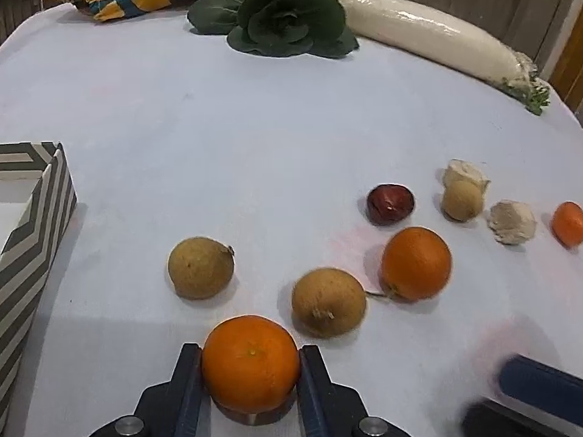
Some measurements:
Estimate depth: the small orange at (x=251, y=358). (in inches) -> Roughly 4.2 inches.
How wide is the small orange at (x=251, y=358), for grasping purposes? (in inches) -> Roughly 1.2 inches.
